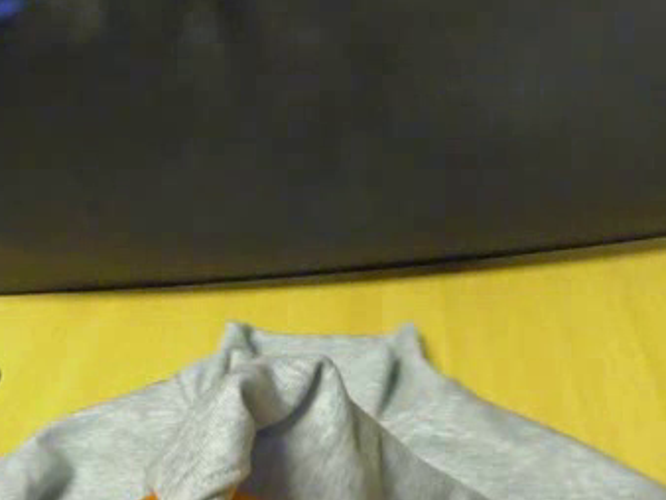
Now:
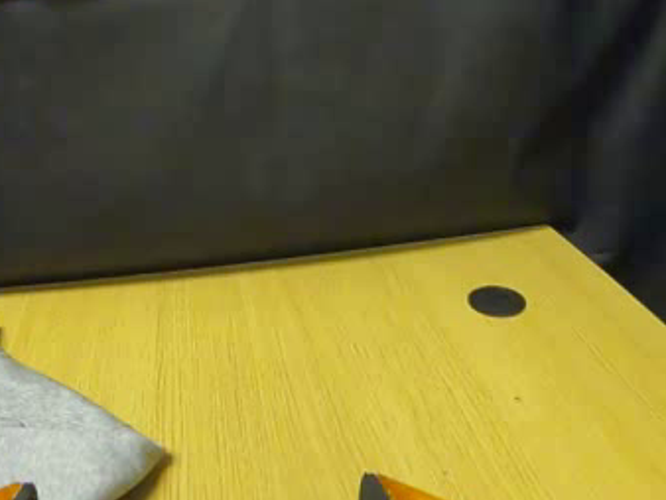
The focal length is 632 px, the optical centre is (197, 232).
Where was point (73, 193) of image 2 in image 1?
[527, 150]
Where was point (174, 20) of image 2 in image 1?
out of view
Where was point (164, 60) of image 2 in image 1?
out of view
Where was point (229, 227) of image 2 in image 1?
out of view
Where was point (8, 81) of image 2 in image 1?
out of view
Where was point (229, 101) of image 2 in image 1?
out of view
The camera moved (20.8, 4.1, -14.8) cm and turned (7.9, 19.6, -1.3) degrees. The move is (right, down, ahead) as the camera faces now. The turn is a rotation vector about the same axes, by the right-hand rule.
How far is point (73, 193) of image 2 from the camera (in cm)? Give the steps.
In image 1: (527, 150)
Lens distortion: too large to triangulate
Depth by eye ≈ 61.8 cm
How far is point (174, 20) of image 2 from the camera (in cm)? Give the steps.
In image 1: out of view, so can't triangulate
Depth by eye ≈ 55.4 cm
